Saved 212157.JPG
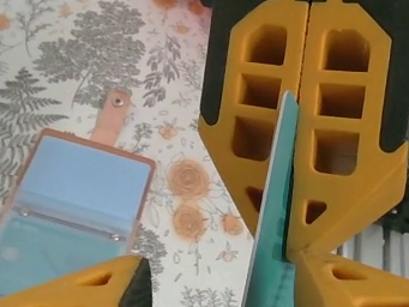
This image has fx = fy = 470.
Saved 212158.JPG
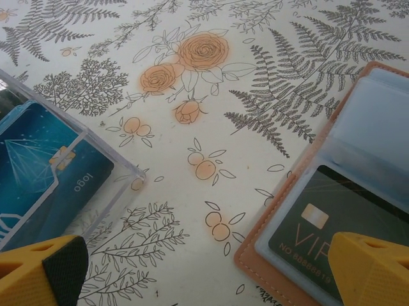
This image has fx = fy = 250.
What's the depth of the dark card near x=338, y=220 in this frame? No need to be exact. Approximately 5 inches.
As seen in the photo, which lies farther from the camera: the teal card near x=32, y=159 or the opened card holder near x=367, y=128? The opened card holder is the more distant one.
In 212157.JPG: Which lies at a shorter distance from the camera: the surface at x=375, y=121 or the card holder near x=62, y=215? The surface at x=375, y=121 is the nearer one.
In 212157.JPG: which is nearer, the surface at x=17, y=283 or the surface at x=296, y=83 That's the surface at x=296, y=83.
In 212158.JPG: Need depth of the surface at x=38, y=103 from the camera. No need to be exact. It's 5 inches away.
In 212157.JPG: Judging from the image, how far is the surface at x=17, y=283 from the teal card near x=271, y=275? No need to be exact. Looks like 11 inches.
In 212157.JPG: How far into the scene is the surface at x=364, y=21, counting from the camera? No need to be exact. About 4 inches from the camera.
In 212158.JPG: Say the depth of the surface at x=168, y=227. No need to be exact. The depth is 5 inches.
